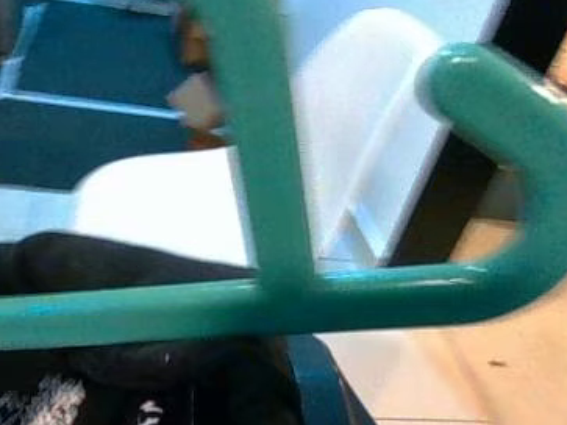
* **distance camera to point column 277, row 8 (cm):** 6.8
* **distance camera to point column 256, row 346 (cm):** 8.0
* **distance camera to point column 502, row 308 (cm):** 7.5
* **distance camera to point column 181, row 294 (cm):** 7.5
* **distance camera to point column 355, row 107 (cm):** 98.0
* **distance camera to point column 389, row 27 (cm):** 97.7
